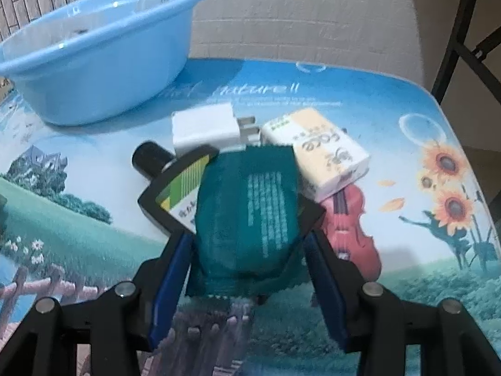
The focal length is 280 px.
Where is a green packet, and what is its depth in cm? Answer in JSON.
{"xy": [249, 252], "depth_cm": 11.1}
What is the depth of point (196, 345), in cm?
11.0
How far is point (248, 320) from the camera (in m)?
0.120
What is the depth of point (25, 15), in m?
0.680
